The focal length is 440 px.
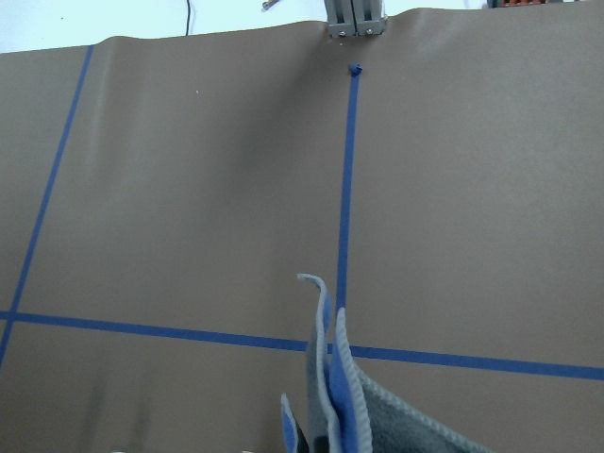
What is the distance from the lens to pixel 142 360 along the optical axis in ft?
1.55

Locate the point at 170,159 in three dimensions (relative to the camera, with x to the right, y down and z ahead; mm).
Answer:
(-167, -83, 550)

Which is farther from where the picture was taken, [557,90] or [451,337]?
[557,90]

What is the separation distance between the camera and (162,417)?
44.6 centimetres

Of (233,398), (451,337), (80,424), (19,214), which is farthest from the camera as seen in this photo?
(19,214)

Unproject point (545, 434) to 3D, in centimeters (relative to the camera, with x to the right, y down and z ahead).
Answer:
(20.5, 17.7, 36.6)

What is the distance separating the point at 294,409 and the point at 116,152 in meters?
0.39

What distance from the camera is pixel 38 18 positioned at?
780mm

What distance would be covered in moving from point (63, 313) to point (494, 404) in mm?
471

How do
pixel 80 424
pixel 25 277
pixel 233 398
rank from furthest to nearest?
1. pixel 25 277
2. pixel 80 424
3. pixel 233 398

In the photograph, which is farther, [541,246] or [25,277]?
[25,277]

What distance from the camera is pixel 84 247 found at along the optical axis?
1.760 ft

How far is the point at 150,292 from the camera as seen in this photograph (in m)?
0.50

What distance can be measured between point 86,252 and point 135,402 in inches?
7.56

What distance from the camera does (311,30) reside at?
56.3cm

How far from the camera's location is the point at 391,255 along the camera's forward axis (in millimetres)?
446

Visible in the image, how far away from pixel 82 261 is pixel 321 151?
318mm

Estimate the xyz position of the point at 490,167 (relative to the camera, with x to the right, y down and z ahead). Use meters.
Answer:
(0.194, -0.060, 0.452)

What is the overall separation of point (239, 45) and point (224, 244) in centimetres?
27.7

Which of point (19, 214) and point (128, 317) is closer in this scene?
point (128, 317)

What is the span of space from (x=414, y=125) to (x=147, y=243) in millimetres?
338

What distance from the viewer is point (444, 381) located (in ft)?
1.30

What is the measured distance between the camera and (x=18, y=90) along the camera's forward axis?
2.154 feet
